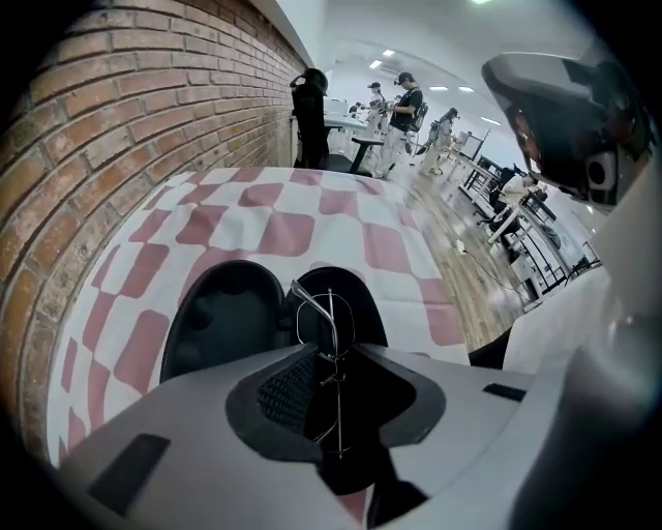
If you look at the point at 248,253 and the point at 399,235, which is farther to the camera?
the point at 399,235

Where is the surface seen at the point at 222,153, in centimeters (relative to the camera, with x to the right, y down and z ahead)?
(-44.6, -46.0, 48.0)

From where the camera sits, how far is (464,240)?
1.566 meters

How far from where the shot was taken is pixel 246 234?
0.184 metres

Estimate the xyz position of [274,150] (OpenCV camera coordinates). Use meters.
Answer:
(-0.465, -0.937, 1.057)

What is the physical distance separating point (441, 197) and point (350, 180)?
2814 mm

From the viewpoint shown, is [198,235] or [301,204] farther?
[301,204]

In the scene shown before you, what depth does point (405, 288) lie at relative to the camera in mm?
173

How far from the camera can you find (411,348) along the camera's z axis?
13.3 centimetres

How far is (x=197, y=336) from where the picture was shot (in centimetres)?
8.2

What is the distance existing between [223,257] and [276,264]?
0.065 metres

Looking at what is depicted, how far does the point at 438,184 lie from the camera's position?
257.2 cm

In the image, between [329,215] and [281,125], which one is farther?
[281,125]

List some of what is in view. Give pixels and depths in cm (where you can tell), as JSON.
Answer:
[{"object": "black glasses case", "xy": [221, 311]}, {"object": "red-and-white checked cloth", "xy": [310, 222], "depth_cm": 21.3}]

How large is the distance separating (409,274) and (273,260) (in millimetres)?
164

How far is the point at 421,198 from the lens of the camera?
203.2 cm

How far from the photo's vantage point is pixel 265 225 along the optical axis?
19.8 cm

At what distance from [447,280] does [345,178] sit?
1313mm
